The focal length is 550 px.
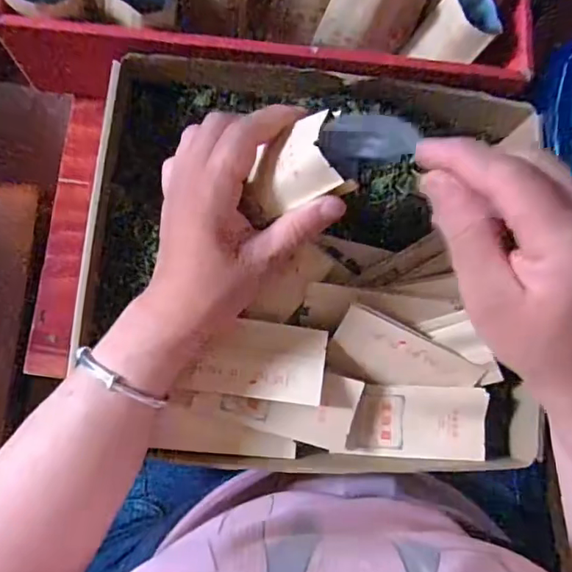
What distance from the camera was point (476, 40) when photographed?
1.343ft

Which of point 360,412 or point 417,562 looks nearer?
point 417,562

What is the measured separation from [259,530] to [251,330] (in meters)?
0.13

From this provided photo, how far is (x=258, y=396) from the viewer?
0.36m

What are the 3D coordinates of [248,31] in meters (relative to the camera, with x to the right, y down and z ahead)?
(-0.031, -0.214, 0.462)

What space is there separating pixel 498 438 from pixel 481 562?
0.17 m

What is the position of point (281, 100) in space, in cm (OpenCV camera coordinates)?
(-0.3, -14.9, 44.2)

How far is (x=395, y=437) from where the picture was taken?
39.7cm

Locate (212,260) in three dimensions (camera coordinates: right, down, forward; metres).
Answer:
(-0.042, -0.014, 0.309)

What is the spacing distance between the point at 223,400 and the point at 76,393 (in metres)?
0.10

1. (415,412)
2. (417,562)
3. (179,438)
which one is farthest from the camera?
(415,412)

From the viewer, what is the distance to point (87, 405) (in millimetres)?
315

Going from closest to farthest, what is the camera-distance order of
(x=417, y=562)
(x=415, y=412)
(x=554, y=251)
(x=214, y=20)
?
1. (x=554, y=251)
2. (x=417, y=562)
3. (x=415, y=412)
4. (x=214, y=20)

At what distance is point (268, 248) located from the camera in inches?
12.44

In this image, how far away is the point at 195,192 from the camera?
0.30m

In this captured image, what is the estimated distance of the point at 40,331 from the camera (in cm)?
44.4

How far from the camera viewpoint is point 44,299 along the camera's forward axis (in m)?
0.45

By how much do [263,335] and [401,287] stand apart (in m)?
0.10

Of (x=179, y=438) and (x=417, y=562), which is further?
(x=179, y=438)

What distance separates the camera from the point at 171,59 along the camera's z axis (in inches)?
16.24

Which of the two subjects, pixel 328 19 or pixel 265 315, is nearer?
pixel 265 315

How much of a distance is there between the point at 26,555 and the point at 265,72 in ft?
1.20

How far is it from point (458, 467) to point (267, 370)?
0.16 meters
